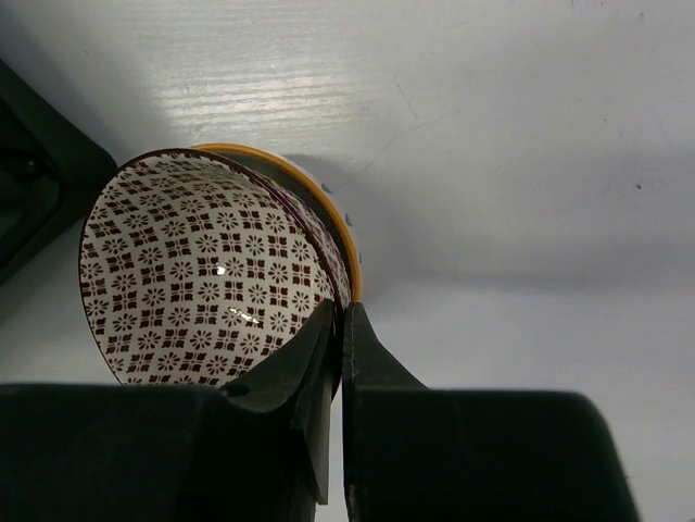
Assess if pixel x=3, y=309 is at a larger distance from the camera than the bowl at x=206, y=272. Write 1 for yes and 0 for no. 1
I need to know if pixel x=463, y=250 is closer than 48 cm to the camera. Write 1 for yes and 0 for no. 1
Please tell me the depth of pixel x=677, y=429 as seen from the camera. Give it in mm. About 219 mm from the camera.
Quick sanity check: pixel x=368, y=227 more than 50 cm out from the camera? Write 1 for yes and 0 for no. 0
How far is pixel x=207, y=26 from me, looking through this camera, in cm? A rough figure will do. Pixel x=207, y=26 sits about 20 cm away.
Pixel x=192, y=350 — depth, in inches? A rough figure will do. Estimated at 8 in.
